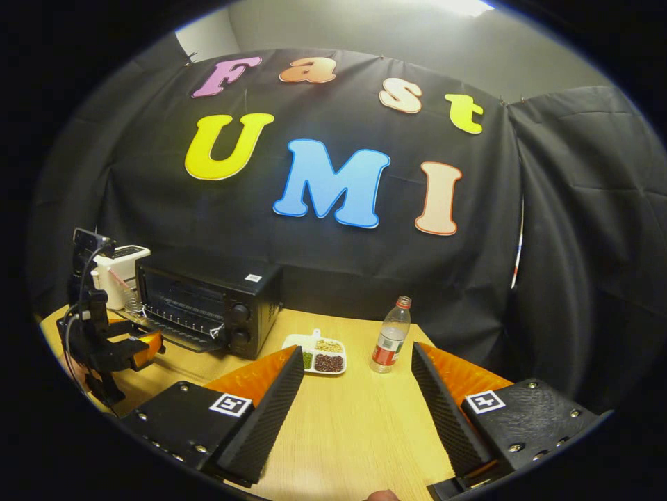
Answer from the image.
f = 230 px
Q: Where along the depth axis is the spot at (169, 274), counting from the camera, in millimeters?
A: That's 401 millimeters.
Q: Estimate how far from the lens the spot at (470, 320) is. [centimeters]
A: Maybe 71.3 centimeters.
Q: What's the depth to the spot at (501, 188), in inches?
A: Roughly 27.2 inches.
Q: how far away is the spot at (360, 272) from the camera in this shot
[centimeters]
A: Looks like 70.3 centimeters.
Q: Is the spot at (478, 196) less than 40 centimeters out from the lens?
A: no
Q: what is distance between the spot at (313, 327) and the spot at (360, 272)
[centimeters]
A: Looks like 24.5 centimeters.
